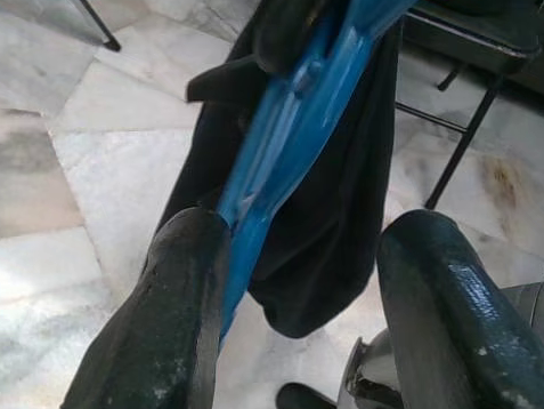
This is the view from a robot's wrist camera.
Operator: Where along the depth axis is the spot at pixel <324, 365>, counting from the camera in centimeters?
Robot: 77.8
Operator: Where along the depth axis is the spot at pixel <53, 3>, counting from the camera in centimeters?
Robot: 109.5
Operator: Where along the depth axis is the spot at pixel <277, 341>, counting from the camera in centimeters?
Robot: 78.0
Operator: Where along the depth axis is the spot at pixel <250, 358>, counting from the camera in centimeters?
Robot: 75.4
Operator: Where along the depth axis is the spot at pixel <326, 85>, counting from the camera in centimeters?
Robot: 12.6
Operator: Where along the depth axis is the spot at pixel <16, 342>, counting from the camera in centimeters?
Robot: 69.1
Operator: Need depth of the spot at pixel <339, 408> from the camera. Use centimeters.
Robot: 56.4
